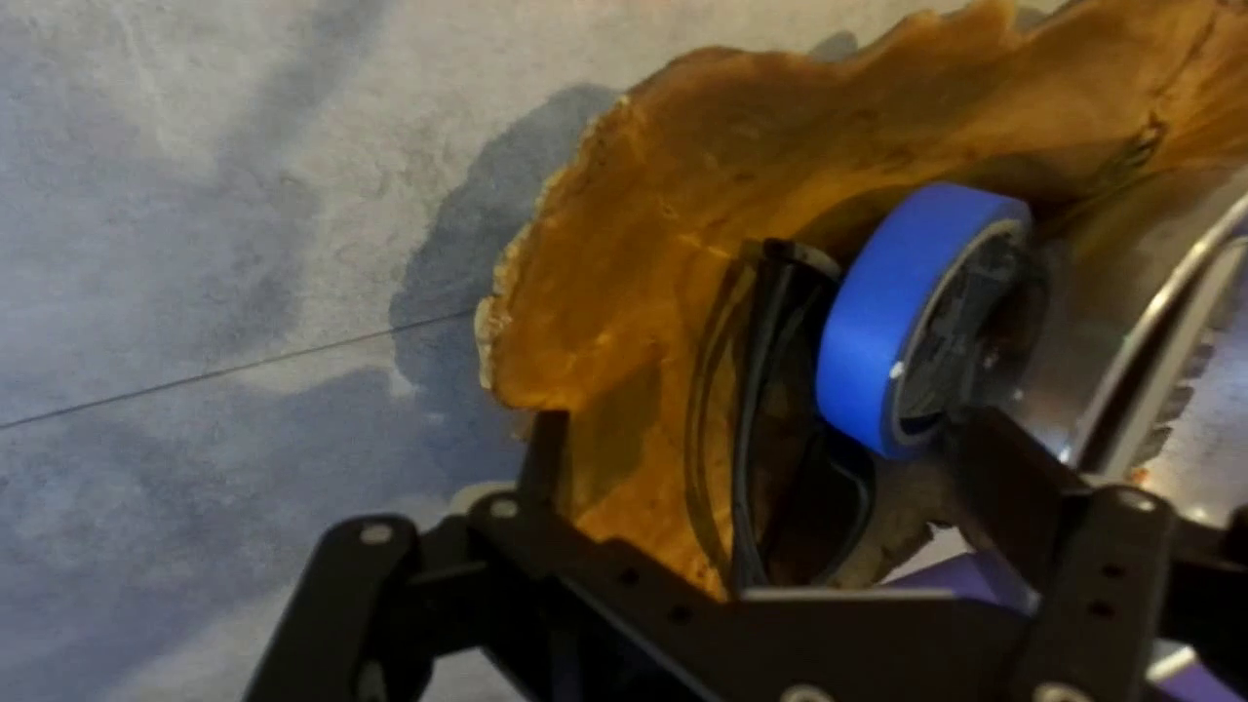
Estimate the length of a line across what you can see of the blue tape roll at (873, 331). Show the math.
True span ≈ 8.7 cm
Edges: (852, 436), (968, 187)
Span in the image = √((968 - 852)² + (436 - 187)²) = 275 px
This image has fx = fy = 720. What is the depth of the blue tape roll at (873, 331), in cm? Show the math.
Depth = focal length × true span / span in the image = 720 × 8.7 / 275 = 22.8 cm
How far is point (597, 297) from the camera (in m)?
0.21
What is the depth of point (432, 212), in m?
0.22
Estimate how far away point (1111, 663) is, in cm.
7.4
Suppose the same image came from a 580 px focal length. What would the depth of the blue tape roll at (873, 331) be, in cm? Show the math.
Depth = focal length × true span / span in the image = 580 × 8.7 / 275 = 18.3 cm
